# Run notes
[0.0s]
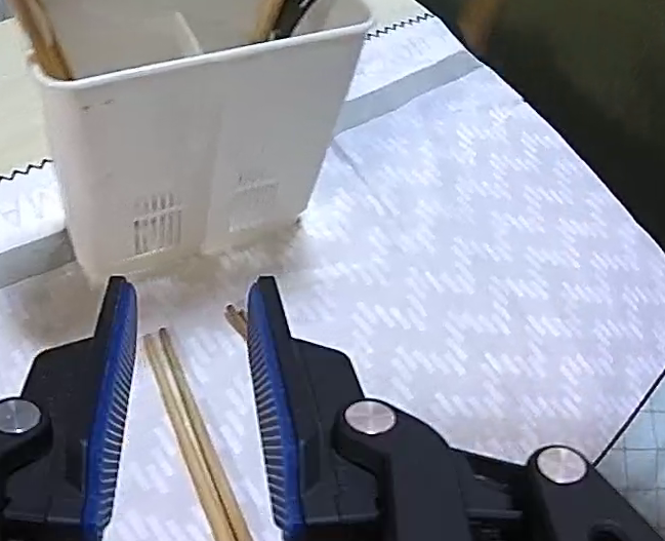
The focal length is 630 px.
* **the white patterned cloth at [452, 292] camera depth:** 385 millimeters
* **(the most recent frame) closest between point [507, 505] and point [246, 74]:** point [507, 505]
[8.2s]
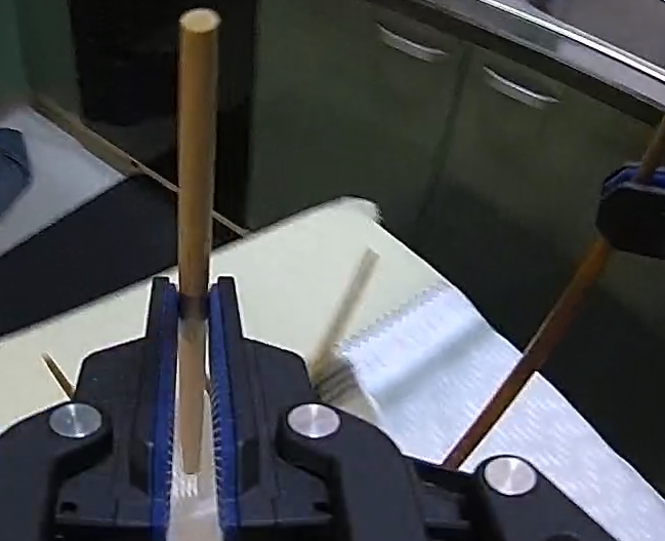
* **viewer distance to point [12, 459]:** 70 millimeters
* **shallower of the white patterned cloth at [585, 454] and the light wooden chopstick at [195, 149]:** the light wooden chopstick
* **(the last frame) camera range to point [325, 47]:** 1037 millimeters
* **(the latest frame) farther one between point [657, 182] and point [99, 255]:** point [99, 255]
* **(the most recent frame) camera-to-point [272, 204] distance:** 1392 millimeters
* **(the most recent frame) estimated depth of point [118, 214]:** 1598 millimeters
